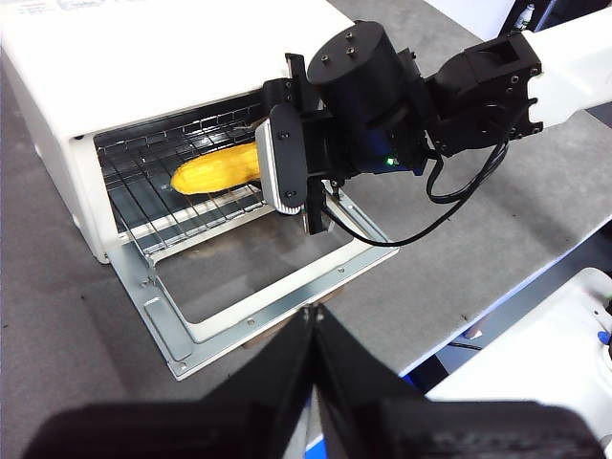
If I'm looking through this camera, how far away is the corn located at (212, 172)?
Approximately 43.6 cm.

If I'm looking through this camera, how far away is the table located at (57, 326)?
Approximately 43.1 cm.

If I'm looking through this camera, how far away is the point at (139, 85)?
Approximately 37.1 cm.

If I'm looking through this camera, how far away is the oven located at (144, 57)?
Approximately 39.6 cm.

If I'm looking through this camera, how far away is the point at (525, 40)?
Approximately 28.7 cm.

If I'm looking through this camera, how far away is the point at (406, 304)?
Approximately 52.0 cm.

